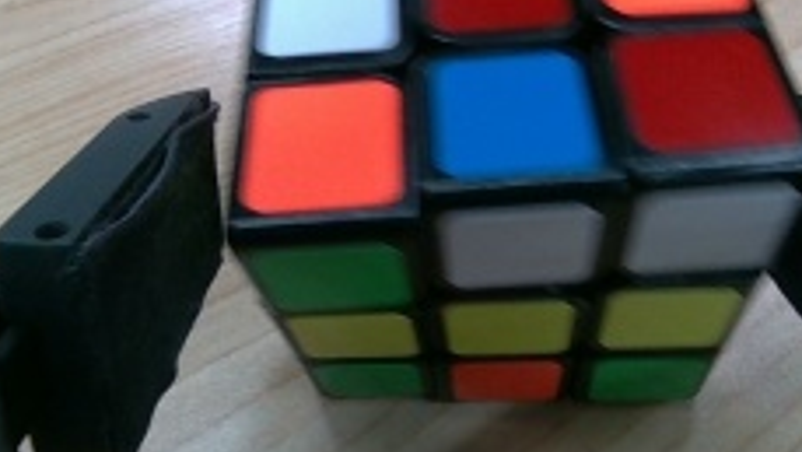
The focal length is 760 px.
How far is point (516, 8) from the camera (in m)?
0.075
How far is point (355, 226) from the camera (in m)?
0.065
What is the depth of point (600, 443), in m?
0.108
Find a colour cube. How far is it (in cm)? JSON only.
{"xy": [523, 152], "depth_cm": 6.6}
